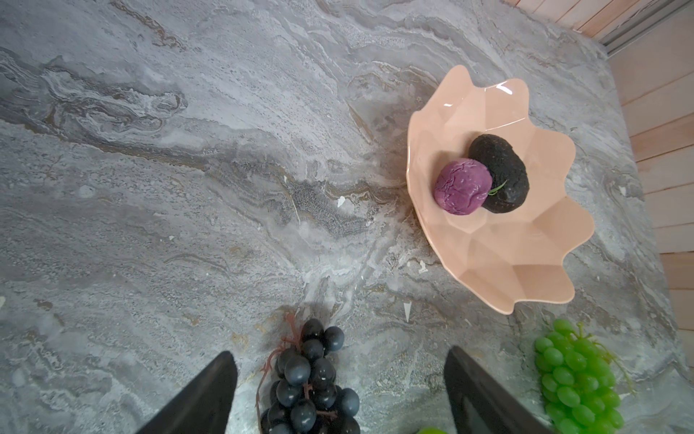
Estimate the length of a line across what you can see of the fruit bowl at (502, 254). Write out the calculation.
Real size ≈ 24.0 cm
Edge pixels: (467, 70), (524, 300)
Size in pixels = √((524 − 467)² + (300 − 70)²) = 237 px
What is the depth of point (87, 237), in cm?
19.1
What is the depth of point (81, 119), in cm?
20.4
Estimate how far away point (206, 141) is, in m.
0.23
